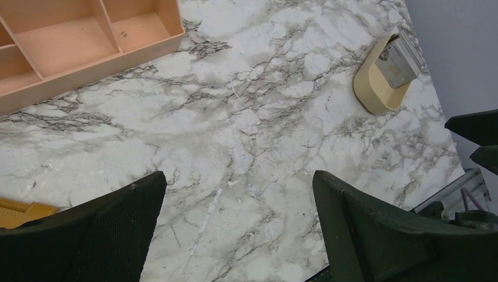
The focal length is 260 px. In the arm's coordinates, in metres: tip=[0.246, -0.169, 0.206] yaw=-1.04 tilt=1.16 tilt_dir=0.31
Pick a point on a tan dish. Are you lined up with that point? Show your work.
Tan dish: at (369, 93)
Where the gripper would land if lowered vertically: (174, 190)
Offset right in the picture ≈ 0.338 m
Offset up in the picture ≈ 0.184 m
Picture right, in the arm's axes = (cos(yaw), sin(yaw)) = (cos(-1.04), sin(-1.04)) = (0.506, -0.862)
Picture up, in the arm's axes = (-sin(yaw), cos(yaw)) = (0.862, 0.506)
Move = offset right × picture right + offset up × picture up = 0.338 × (0.506, -0.862) + 0.184 × (0.862, 0.506) = (0.330, -0.198) m
New position = tip + move = (0.246, -0.169) + (0.330, -0.198) = (0.576, -0.367) m
Distance to move = √(0.330² + (-0.198)²) = 0.385 m
Lined up (within 0.02 m)? 0.385 ≥ 0.02, so no
